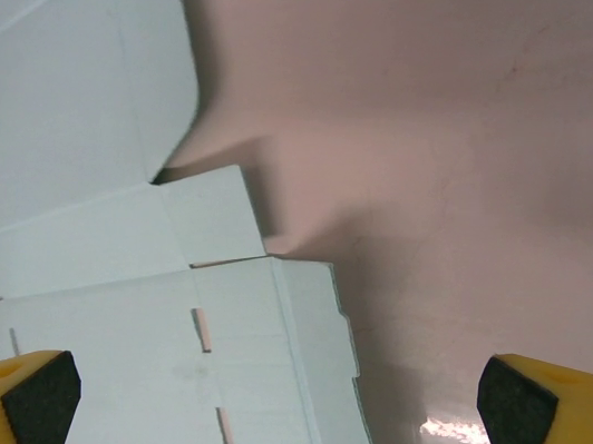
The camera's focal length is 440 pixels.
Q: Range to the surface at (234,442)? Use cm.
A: 19.0
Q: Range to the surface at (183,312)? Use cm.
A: 19.2
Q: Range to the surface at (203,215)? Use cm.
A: 18.0
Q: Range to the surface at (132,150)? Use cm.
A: 19.3
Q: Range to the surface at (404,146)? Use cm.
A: 14.4
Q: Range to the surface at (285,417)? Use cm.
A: 17.6
